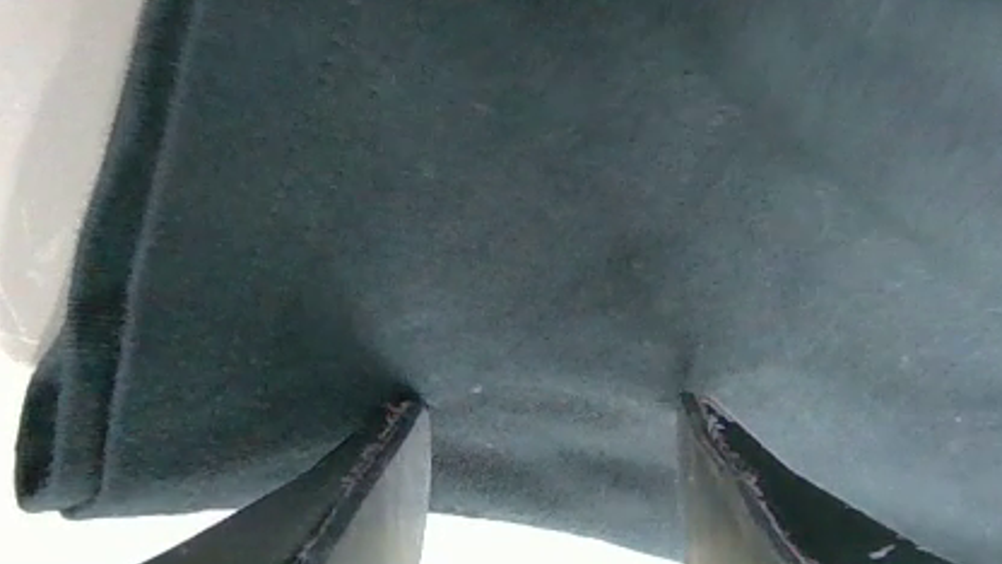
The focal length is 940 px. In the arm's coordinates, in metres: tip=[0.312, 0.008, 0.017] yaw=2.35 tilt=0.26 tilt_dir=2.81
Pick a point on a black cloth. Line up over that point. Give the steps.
Black cloth: at (827, 78)
Going straight down, the gripper lands at: (545, 409)
Offset right in the picture ≈ 0.036 m
Offset up in the picture ≈ 0.056 m
Picture right, in the arm's axes = (cos(yaw), sin(yaw)) = (cos(2.35), sin(2.35)) = (-0.703, 0.711)
Picture up, in the arm's axes = (-sin(yaw), cos(yaw)) = (-0.711, -0.703)
Move = offset right × picture right + offset up × picture up = 0.036 × (-0.703, 0.711) + 0.056 × (-0.711, -0.703) = (-0.065, -0.014) m
Target = tip + move = (0.312, 0.008) + (-0.065, -0.014) = (0.247, -0.006) m
Distance to move = √((-0.065)² + (-0.014)²) = 0.066 m
Lined up before moving (within 0.02 m)? 0.066 ≥ 0.02, so no
